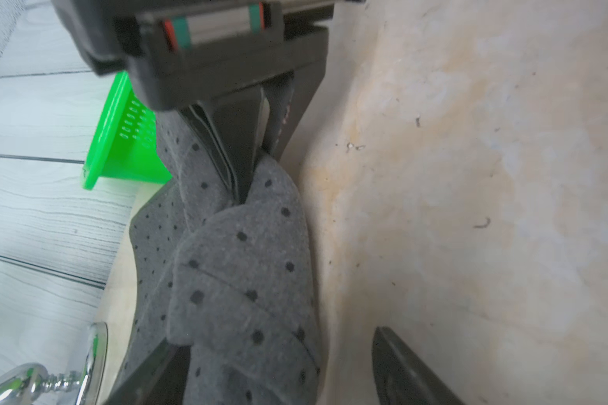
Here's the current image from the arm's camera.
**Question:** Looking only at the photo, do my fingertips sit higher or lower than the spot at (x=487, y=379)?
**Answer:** higher

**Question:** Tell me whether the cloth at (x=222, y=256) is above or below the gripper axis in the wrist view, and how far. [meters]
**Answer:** 0.017 metres up

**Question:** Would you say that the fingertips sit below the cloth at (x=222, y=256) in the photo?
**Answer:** yep

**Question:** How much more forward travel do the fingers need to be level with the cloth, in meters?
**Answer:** approx. 0.016 metres

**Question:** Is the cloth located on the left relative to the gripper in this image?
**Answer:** yep

